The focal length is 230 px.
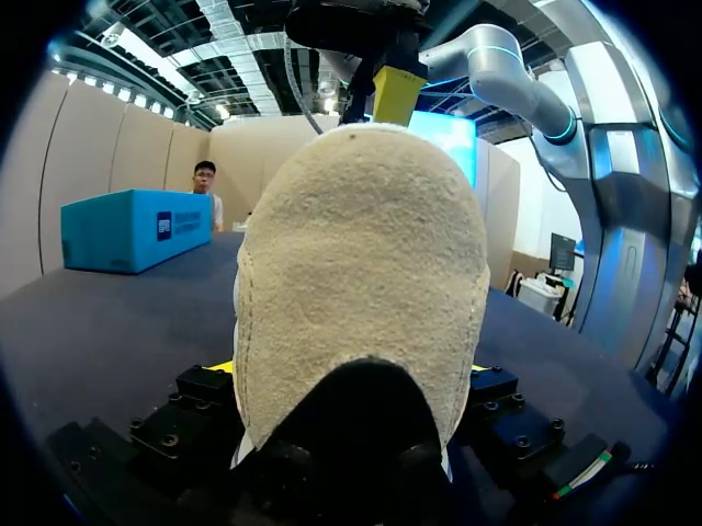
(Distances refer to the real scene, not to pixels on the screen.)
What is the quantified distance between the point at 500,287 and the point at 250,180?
3.242m

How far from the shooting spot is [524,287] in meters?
1.745

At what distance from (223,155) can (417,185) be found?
2.845 m

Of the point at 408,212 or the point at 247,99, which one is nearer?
the point at 408,212

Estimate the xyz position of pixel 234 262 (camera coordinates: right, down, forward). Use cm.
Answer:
(-21.8, -1.2, 40.4)

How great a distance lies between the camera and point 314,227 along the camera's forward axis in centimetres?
5.3

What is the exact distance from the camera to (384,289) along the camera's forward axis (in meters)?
0.052

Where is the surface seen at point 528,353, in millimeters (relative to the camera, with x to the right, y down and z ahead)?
(175, 83, 165)

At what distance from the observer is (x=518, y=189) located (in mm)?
2316

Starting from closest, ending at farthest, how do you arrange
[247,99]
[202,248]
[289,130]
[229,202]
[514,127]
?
1. [202,248]
2. [289,130]
3. [229,202]
4. [514,127]
5. [247,99]

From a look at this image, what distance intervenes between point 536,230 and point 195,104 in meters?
7.259

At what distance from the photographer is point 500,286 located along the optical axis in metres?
2.533

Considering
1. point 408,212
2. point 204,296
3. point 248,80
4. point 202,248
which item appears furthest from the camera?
point 248,80

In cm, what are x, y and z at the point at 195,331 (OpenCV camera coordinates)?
(-13.5, 5.6, 16.7)

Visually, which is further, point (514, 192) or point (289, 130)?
point (514, 192)

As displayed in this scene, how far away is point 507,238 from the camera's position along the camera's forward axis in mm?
2393

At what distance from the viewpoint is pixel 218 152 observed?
7.026ft

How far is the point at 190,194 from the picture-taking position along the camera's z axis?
443 mm

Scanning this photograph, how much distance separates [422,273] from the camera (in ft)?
0.174

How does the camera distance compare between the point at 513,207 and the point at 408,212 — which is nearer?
the point at 408,212

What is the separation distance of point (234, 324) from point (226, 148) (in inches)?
107.25

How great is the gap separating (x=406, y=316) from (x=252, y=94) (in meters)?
5.371

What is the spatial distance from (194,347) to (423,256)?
7.03 inches
